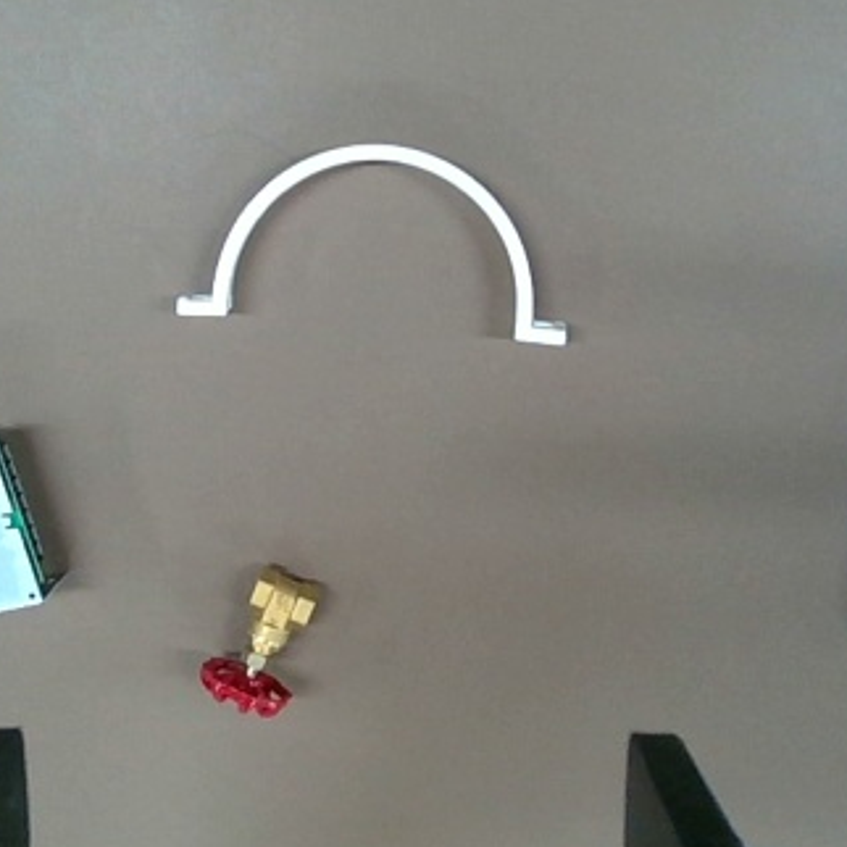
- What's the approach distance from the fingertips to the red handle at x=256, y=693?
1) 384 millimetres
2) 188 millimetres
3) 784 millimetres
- 1) 384 millimetres
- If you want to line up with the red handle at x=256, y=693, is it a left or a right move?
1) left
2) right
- 1) left
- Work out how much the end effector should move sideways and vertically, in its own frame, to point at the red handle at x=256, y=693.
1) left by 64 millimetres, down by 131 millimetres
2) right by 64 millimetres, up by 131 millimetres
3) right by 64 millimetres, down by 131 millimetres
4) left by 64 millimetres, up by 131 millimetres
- 1) left by 64 millimetres, down by 131 millimetres
